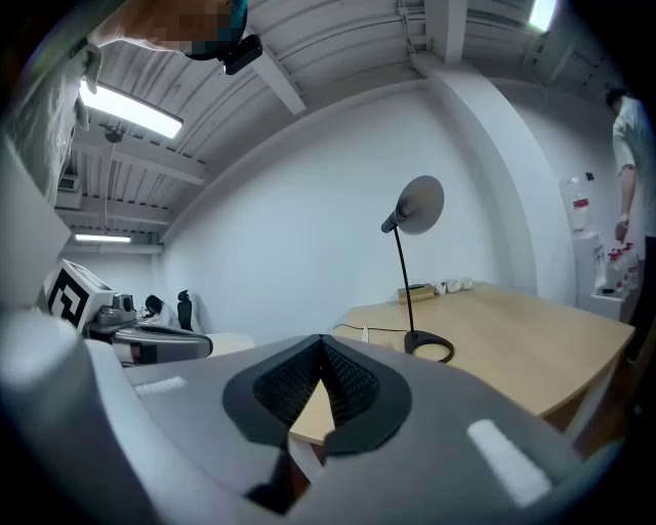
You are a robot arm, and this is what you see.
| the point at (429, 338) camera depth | 44.3 cm |
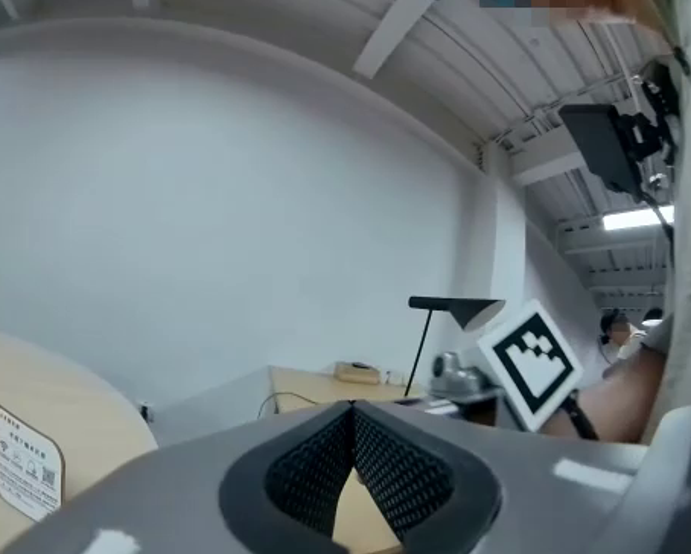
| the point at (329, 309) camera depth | 125.0 cm |
